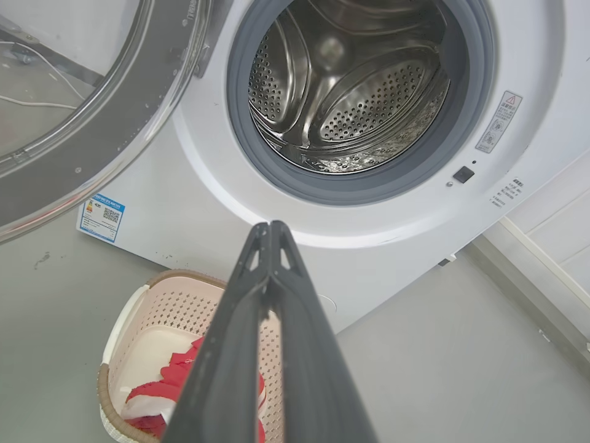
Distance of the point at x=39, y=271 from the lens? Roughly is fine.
51 cm
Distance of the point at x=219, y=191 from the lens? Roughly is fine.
50 cm
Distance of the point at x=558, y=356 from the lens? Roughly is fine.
137 cm
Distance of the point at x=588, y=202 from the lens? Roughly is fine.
141 cm
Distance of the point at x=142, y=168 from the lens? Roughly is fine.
46 cm
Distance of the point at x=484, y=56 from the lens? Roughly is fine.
37 cm
